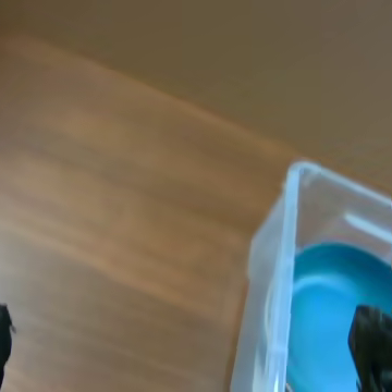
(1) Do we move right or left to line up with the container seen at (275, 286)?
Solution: Right
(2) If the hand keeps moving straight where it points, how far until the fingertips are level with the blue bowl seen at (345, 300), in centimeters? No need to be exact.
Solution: Approximately 26 cm
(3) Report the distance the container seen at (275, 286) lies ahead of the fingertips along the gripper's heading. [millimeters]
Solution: Approximately 163 mm
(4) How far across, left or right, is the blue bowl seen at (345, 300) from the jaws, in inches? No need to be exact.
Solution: Right: 8 in
